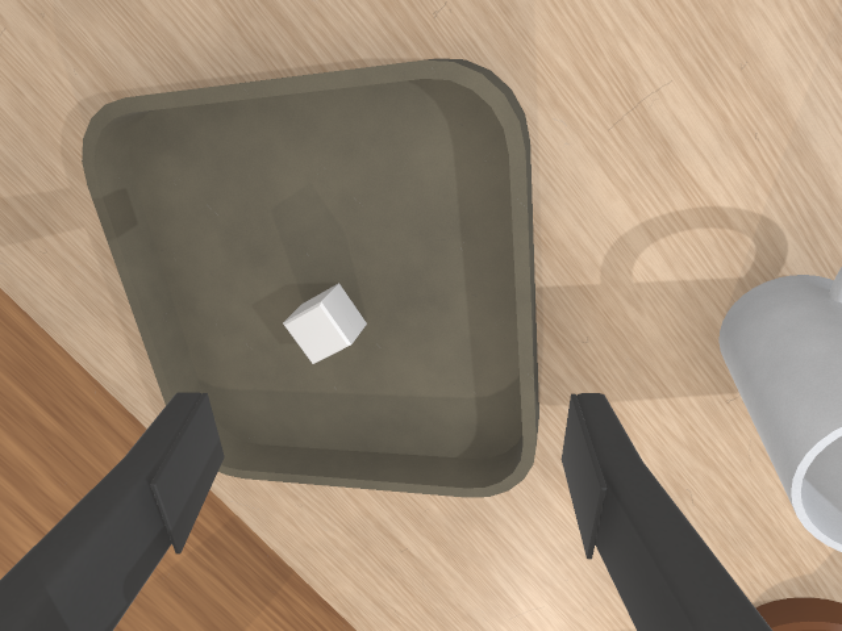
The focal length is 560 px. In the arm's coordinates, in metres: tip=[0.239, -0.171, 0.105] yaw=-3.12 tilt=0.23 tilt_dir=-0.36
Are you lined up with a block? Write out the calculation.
Block: pixel (325, 324)
Where the gripper would land: (504, 188)
Gap right in the picture ≈ -0.093 m
Gap up in the picture ≈ -0.072 m
Picture right, in the arm's axes = (cos(yaw), sin(yaw)) = (cos(-3.12), sin(-3.12)) = (-1.000, -0.022)
Picture up, in the arm's axes = (-sin(yaw), cos(yaw)) = (0.022, -1.000)
Move = gap right * picture right + gap up * picture up = -0.093 * (-1.000, -0.022) + (-0.072) * (0.022, -1.000) = (0.091, 0.074) m
New position = tip + move = (0.239, -0.171) + (0.091, 0.074) = (0.330, -0.097) m
Length of the move = sqrt(0.091^2 + 0.074^2) = 0.117 m
Lined up (within 0.02 m)? 0.117 >= 0.02, so no
